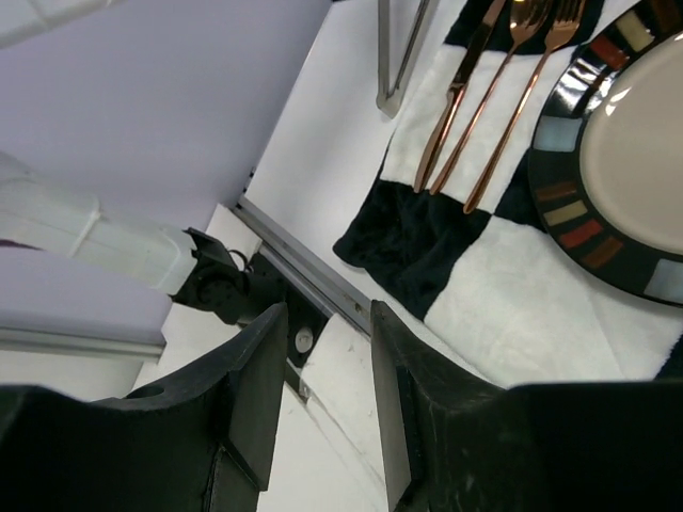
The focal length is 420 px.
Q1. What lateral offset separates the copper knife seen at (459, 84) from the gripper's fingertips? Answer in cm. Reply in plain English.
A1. The side offset from the fingertips to the copper knife seen at (459, 84) works out to 12.0 centimeters to the right.

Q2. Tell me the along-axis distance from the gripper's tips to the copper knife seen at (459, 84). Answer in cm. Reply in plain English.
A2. The copper knife seen at (459, 84) lies ahead of the gripper tips, along the gripper axis, by 31.2 centimeters.

